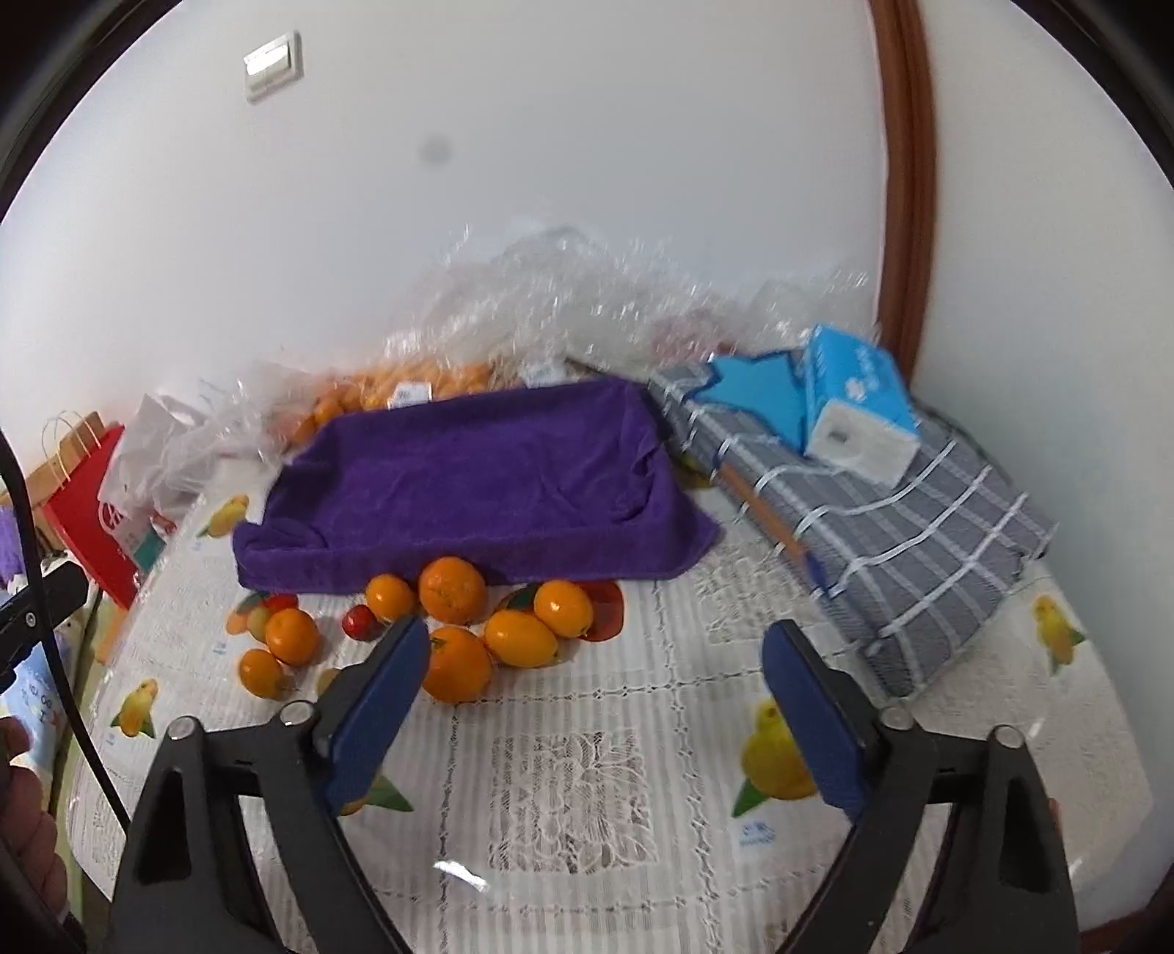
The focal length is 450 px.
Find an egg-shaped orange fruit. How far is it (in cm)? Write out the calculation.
Location: (519, 641)
Endpoints: (491, 617), (548, 665)
Size in pixels = √((548 - 491)² + (665 - 617)²) = 75 px
Real size ≈ 4.1 cm
Distance from the camera = focal length · real size / size in pixels = 450 · 4.1 / 75 = 24.6 cm
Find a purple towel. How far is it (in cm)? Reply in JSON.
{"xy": [470, 470], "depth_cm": 39.0}
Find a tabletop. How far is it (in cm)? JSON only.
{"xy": [588, 771], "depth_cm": 19.7}
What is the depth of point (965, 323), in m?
0.399
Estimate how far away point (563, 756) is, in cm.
20.4
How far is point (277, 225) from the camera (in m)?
0.405
